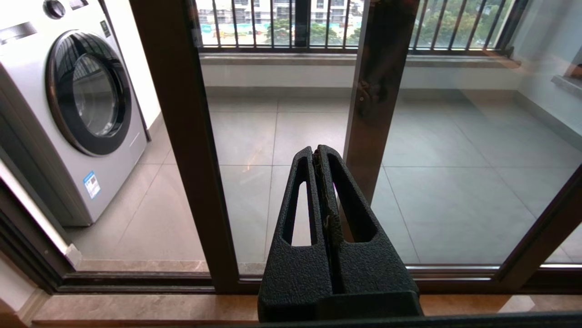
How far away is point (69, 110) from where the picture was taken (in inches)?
39.57

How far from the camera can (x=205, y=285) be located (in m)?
1.00

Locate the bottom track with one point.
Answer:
(137,282)

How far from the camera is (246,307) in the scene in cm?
95.8

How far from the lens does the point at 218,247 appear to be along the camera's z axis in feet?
2.69
